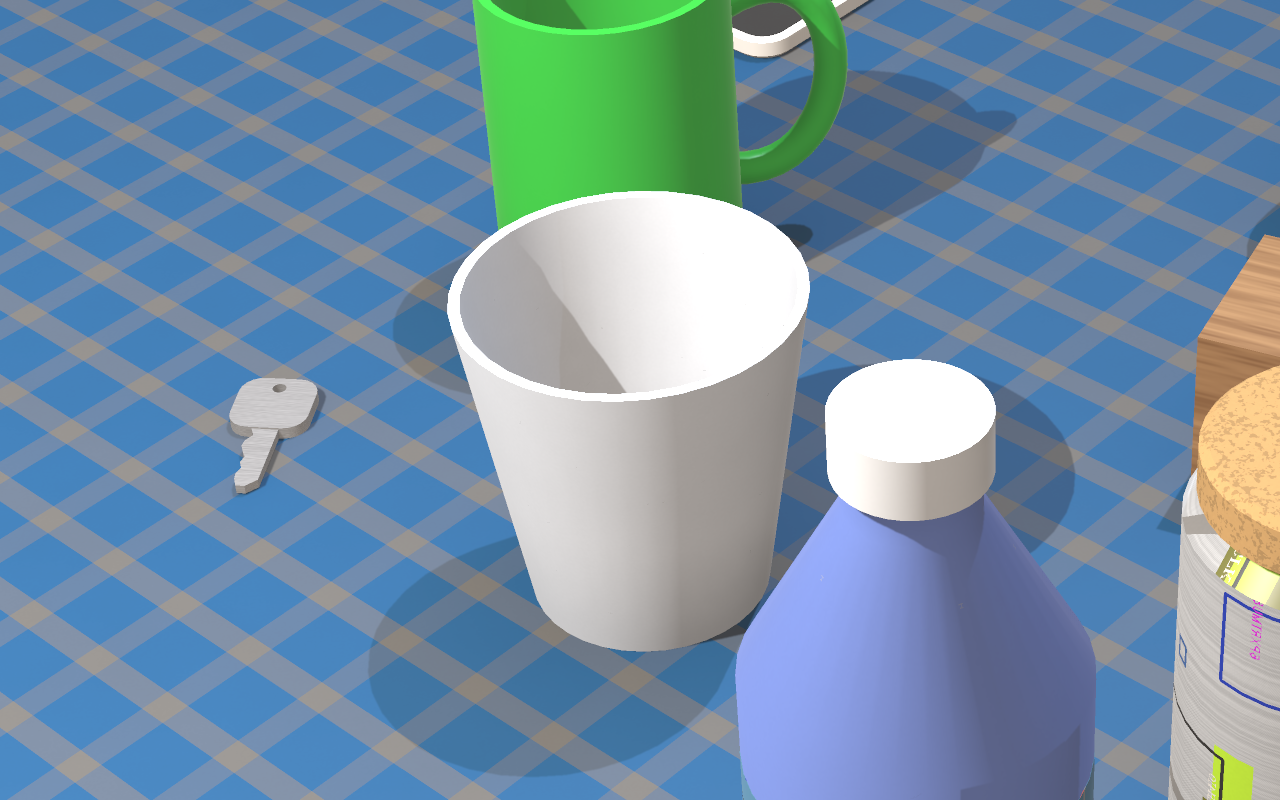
How far do you reckon the bottle at (915, 621) is from the cup at (641, 471)? I need it in m.
0.209 meters
Out of the bottle at (915, 621) and the key at (269, 422), which is closer in?
The bottle
State how much farther from the camera the mug at (634, 99) is than pixel (963, 788). I need it in m.
0.307 meters
Tell me the distance from the viewpoint to pixel (751, 518). I need it in m.
0.795 meters
What's the additional depth of pixel (1270, 629) compared with pixel (933, 692)? I need it in m.
0.098 meters
So how far is pixel (1270, 629) from the mug at (634, 99)? I need it in m.
0.283 meters
How far does the camera sit from pixel (1262, 227)? I need it in m.
0.945 meters
camera to the cup at (641, 471) distance pls
I need it in m.
0.764 meters
